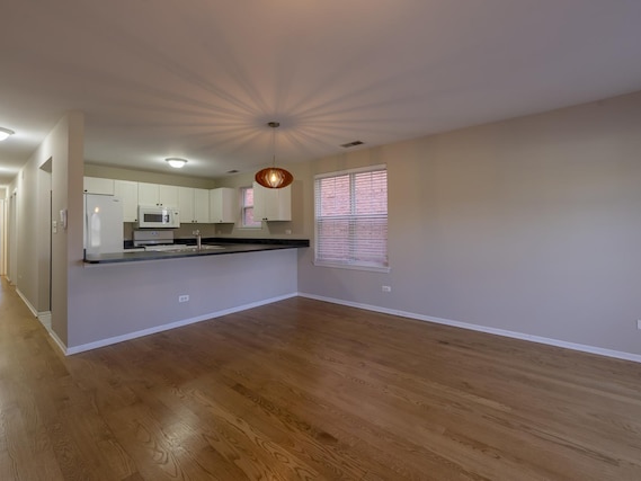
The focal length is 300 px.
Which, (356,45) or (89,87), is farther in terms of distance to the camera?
(89,87)

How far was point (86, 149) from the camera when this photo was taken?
4525 millimetres

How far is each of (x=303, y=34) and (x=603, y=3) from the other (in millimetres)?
1792

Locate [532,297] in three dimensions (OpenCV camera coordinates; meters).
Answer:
(2.46, 0.67, 3.66)

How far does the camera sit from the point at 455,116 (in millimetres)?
3622

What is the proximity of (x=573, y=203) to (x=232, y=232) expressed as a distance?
20.3 feet

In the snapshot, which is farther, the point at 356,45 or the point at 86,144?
the point at 86,144

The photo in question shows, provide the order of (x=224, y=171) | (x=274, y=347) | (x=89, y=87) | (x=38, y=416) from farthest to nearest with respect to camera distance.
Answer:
(x=224, y=171)
(x=274, y=347)
(x=89, y=87)
(x=38, y=416)

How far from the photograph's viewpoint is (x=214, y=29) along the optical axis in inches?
76.1

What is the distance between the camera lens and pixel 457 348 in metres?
3.44

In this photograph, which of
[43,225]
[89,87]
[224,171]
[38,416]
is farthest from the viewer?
[224,171]

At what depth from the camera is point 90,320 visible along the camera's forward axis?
3.24m

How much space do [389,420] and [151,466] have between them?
1.50 metres

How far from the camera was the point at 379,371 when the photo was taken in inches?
114

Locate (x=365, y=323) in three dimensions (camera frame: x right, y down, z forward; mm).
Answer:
(618, 1172, 4287)

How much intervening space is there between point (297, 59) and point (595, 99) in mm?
3161

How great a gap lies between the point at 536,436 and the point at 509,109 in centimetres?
316

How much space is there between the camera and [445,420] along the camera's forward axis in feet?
7.03

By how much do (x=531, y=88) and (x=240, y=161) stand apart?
14.6ft

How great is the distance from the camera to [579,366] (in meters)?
3.01

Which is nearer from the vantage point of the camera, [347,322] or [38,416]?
[38,416]

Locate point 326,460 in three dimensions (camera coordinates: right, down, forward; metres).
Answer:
(0.03, 1.27, 1.75)

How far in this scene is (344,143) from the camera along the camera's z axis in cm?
462
